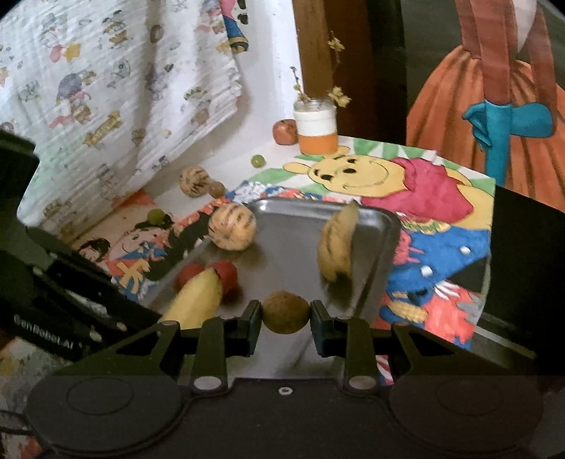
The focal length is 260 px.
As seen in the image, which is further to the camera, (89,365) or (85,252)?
(85,252)

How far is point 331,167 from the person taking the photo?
1.488 ft

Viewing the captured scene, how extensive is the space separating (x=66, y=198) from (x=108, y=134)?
12.1 cm

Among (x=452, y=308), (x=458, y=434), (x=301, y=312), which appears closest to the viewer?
(x=458, y=434)

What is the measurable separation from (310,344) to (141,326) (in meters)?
0.13

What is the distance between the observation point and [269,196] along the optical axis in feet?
1.28

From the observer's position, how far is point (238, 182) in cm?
45.2

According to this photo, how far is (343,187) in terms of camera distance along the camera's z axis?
390 millimetres

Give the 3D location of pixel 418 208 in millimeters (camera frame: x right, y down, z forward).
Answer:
(182, -48, 326)

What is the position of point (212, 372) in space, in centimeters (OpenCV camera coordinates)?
(-1.9, 3.3, 6.1)

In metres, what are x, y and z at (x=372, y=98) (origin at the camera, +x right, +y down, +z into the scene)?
(0.244, -0.405, 0.630)

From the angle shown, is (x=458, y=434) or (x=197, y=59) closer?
(x=458, y=434)

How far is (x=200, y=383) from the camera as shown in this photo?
0.05 m

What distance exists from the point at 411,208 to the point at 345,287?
0.18 m

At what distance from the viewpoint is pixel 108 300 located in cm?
16.1

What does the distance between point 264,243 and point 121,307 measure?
17.3 centimetres

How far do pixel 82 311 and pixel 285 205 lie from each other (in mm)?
275

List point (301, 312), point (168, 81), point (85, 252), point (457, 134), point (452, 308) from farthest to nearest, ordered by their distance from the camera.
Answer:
1. point (457, 134)
2. point (168, 81)
3. point (85, 252)
4. point (452, 308)
5. point (301, 312)

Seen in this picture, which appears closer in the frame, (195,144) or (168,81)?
(168,81)

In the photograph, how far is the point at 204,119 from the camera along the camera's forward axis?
43.5 cm

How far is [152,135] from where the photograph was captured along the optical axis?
15.32 inches

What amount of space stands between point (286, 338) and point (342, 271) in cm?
7.0

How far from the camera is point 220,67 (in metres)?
0.41
